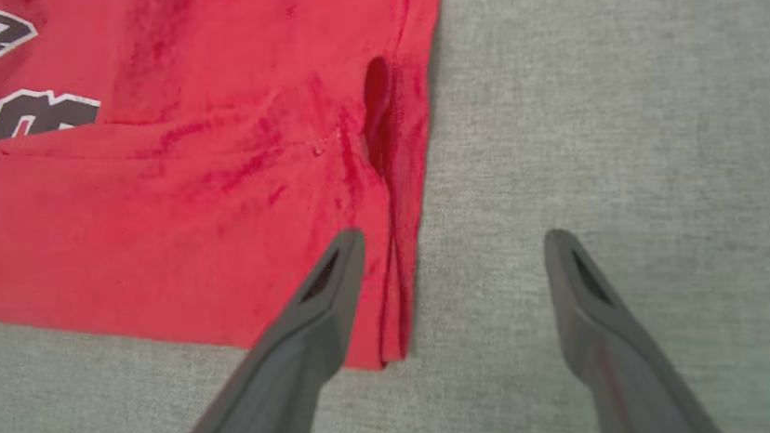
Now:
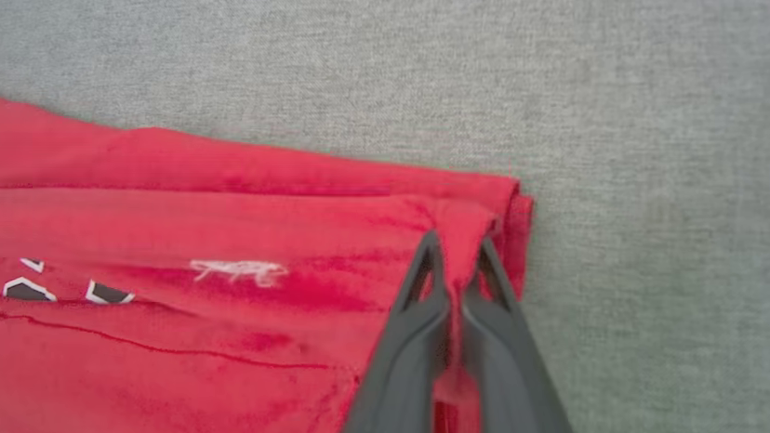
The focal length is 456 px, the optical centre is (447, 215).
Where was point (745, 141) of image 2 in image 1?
[627, 151]
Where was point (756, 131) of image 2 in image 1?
[637, 141]
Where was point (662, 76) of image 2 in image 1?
[554, 94]
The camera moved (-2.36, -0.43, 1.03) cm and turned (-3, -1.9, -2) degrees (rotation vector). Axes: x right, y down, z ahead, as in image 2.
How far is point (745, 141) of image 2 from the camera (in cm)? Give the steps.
Same point in image 1: (627, 151)
Lens distortion: small
Corrected for the turn = (627, 151) rotated by (3, 1.9, 2) degrees = (649, 132)
Shift in x = 649 - 745 = -96 px
Pixels from centre = 649 - 447 = 202 px
Depth = (focal length * move right - pixels from centre * move ahead) / shift = (456 * (-2.36) - 202 * 1.03) / (-96) = (-1076.16 - 208.06) / (-96) = -1284.22 / (-96) = 13.4 cm
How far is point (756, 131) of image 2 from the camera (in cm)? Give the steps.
Same point in image 1: (637, 141)
Lens distortion: small
Corrected for the turn = (637, 141) rotated by (3, 1.9, 2) degrees = (660, 122)
Shift in x = 660 - 756 = -96 px
Pixels from centre = 660 - 447 = 213 px
Depth = (focal length * move right - pixels from centre * move ahead) / shift = (456 * (-2.36) - 213 * 1.03) / (-96) = (-1076.16 - 219.39) / (-96) = -1295.55 / (-96) = 13.5 cm
